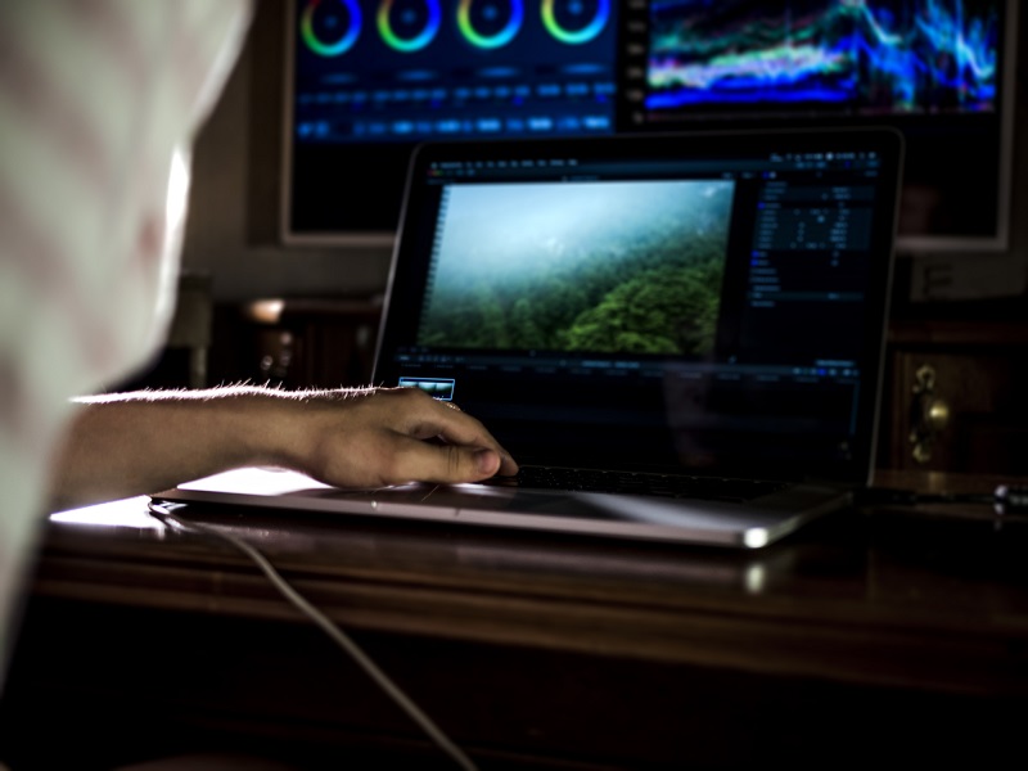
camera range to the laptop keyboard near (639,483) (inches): 43.8
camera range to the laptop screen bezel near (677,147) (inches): 50.7
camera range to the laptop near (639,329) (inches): 49.1
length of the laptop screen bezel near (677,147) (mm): 335
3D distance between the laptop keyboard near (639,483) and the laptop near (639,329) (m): 0.167
